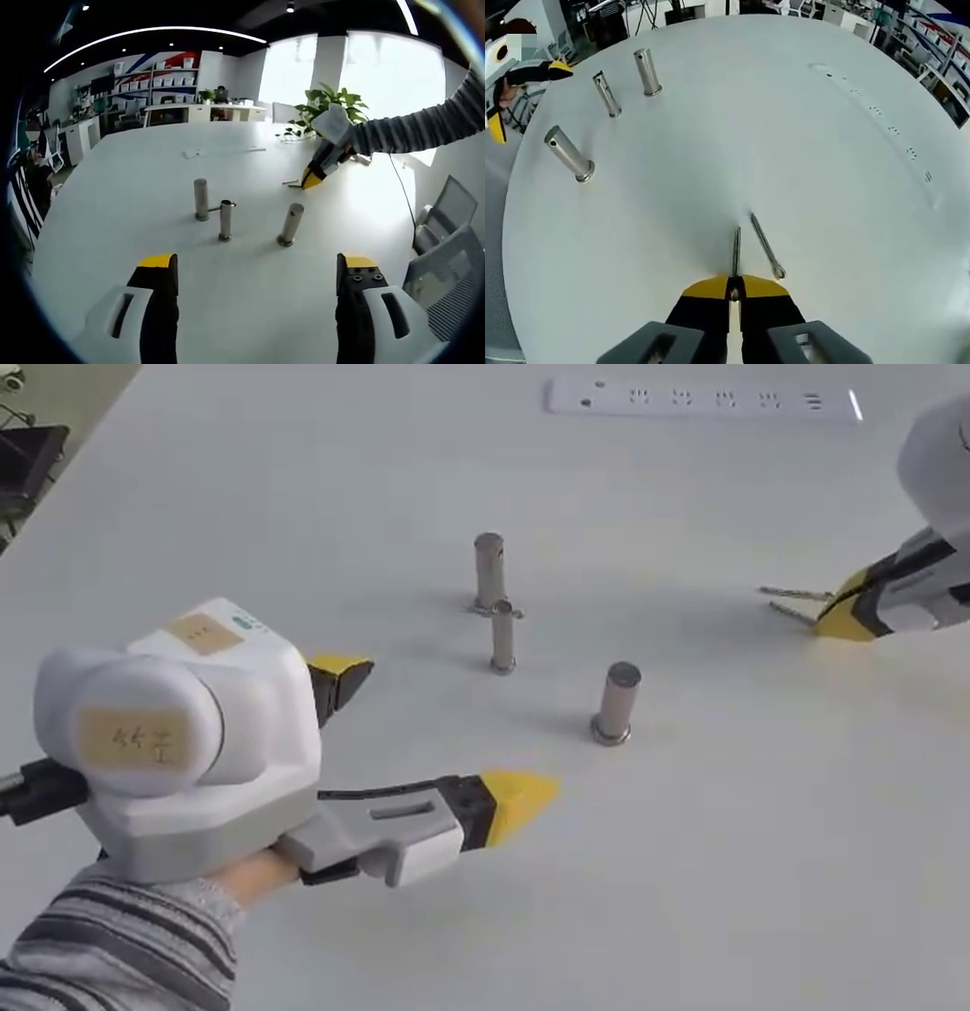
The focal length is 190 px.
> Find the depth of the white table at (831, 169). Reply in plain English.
From the viewpoint of this photo, the white table at (831, 169) is 0.165 m away.
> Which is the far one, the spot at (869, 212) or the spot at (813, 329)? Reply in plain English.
As for the spot at (869, 212) and the spot at (813, 329), the farther away is the spot at (869, 212).
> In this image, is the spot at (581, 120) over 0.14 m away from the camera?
Yes
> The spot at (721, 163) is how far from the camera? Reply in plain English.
The distance between the lens and the spot at (721, 163) is 0.168 m.
